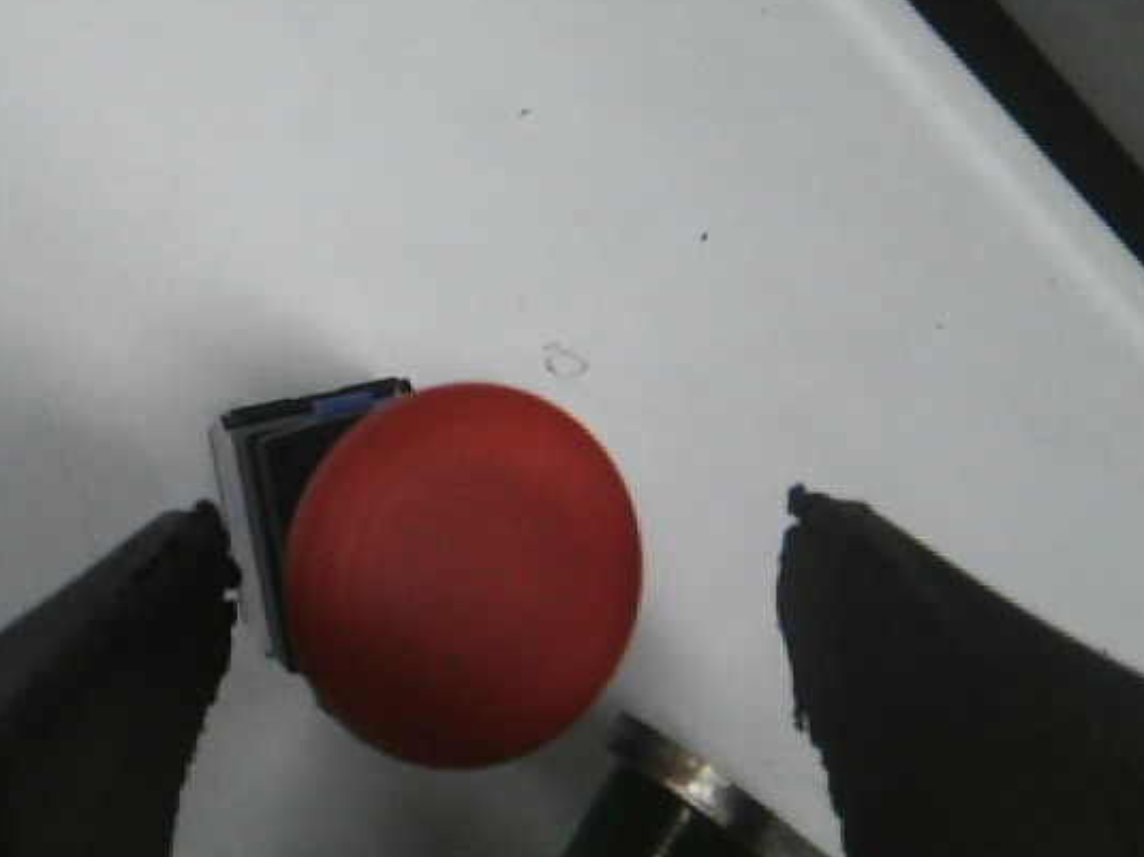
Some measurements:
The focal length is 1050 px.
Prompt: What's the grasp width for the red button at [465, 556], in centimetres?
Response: 3.8 cm

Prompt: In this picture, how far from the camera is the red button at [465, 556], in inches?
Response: 4.2 in

